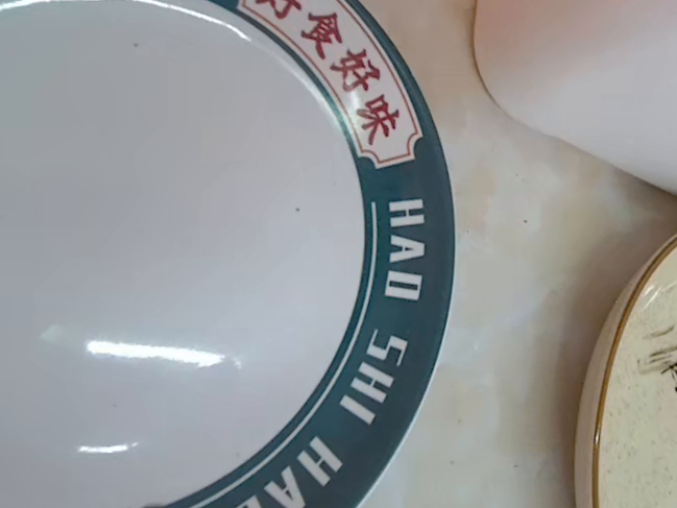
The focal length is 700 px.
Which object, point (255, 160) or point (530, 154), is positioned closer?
point (255, 160)

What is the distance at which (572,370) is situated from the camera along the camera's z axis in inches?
10.46

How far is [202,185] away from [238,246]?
0.063ft

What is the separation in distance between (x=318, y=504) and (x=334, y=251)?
6.6cm

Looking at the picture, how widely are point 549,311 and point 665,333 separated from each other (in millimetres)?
55

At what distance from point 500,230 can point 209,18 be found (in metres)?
0.120

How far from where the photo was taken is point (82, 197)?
0.677 feet

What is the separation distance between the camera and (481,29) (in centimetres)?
25.2

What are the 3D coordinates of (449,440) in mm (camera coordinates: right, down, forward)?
(39, 58, 245)

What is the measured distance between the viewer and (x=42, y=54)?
0.203 m

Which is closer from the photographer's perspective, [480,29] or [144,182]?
[144,182]

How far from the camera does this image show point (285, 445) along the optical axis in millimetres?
217

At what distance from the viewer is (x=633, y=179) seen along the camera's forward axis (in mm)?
285

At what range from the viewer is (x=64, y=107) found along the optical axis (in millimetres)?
205

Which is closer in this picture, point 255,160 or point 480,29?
point 255,160

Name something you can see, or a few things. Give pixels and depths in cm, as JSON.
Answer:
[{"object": "lettered plate", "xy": [19, 232], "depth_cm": 20.1}]

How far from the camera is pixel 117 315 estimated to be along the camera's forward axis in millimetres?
208

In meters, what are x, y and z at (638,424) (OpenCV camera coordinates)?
(0.117, 0.063, 0.266)
